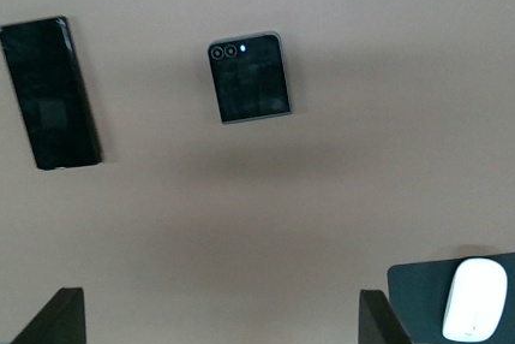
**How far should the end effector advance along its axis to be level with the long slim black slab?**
0.32 m

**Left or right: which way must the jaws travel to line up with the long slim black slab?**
Left

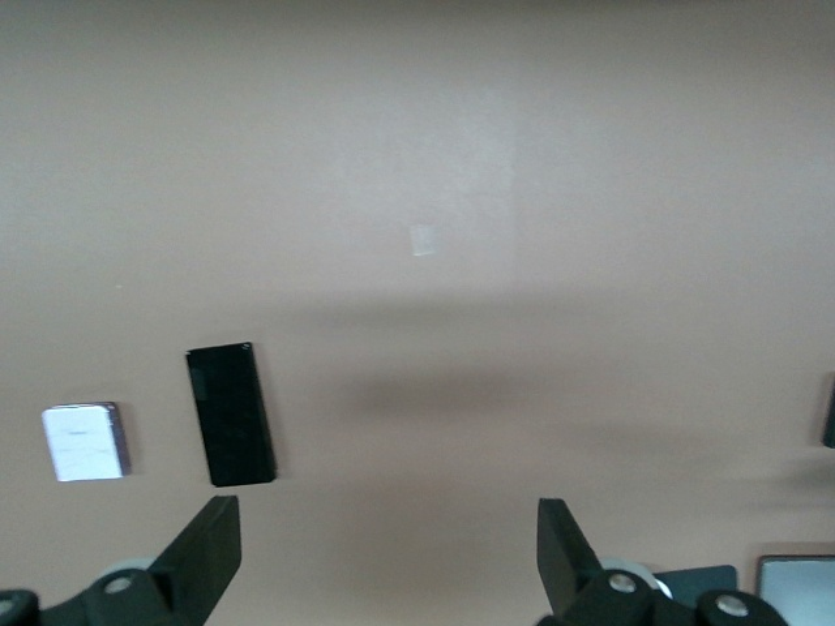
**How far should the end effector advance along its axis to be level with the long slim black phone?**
0.38 m

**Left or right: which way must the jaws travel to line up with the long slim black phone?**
Left

